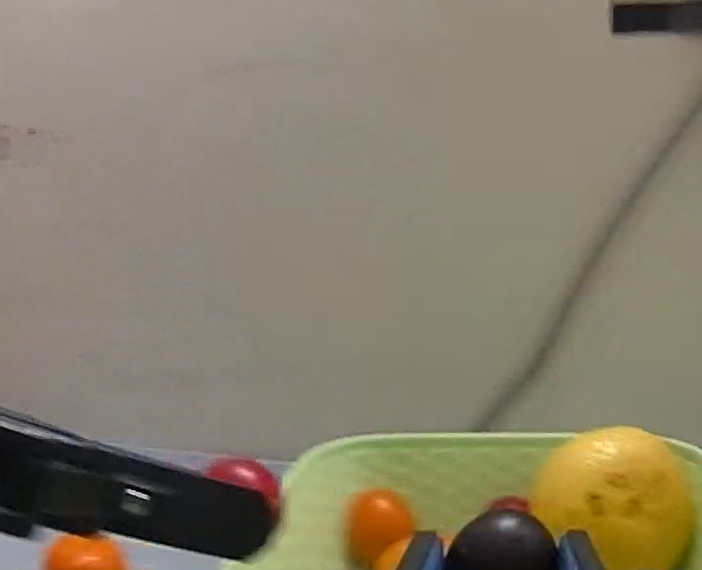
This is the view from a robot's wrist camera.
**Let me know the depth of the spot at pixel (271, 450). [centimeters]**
45.6 centimeters

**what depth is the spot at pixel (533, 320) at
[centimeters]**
38.7 centimeters

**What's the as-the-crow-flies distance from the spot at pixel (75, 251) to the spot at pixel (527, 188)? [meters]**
0.304 meters

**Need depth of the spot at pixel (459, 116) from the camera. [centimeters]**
37.8 centimeters

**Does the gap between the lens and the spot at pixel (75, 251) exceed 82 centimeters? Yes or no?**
No

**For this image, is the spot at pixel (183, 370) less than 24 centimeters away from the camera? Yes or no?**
No

